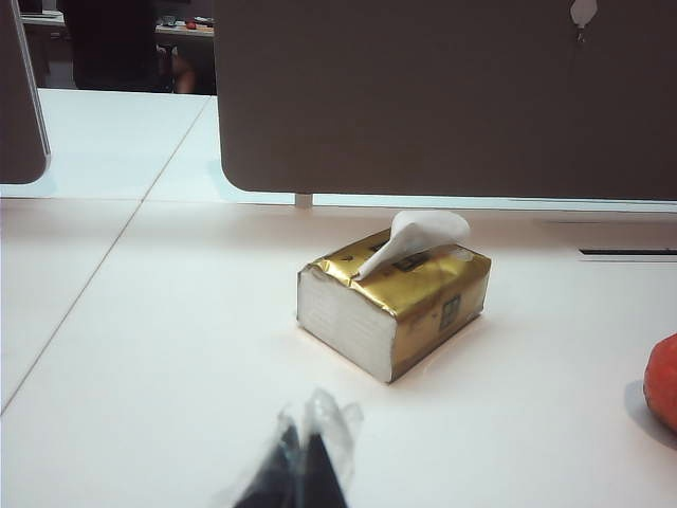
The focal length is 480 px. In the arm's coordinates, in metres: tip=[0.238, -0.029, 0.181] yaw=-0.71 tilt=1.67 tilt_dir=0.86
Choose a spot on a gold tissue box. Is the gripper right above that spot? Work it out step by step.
Gold tissue box: at (384, 320)
Going straight down, the gripper lands: below the image
Gap right in the image ≈ 0.036 m
Gap up in the image ≈ 0.211 m
Image right, in the arm's axes = (cos(yaw), sin(yaw)) = (cos(-0.71), sin(-0.71)) = (0.758, -0.652)
Image up, in the arm's axes = (-sin(yaw), cos(yaw)) = (0.652, 0.758)
Move = gap right · image right + gap up · image up = 0.036 · (0.758, -0.652) + 0.211 · (0.652, 0.758) = (0.165, 0.136) m
New position = tip + move = (0.238, -0.029) + (0.165, 0.136) = (0.403, 0.107) m
Length of the move = √(0.165² + 0.136²) = 0.214 m
Lined up (within 0.02 m)? 0.214 ≥ 0.02, so no
